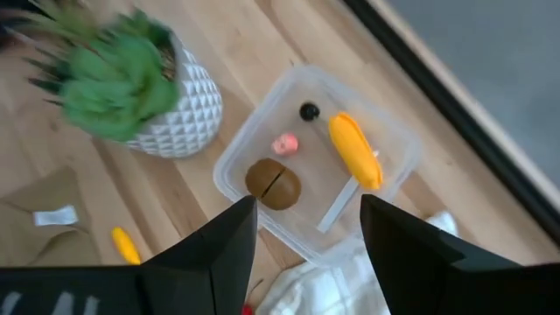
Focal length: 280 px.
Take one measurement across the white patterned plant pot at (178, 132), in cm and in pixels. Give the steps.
Real size ≈ 11.5 cm
Edge pixels: (163, 157), (202, 67)
Size in pixels = √((202 - 163)² + (157 - 67)²) = 98 px
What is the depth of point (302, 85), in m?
0.378
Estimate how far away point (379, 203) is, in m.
0.095
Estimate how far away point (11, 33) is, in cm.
43.5
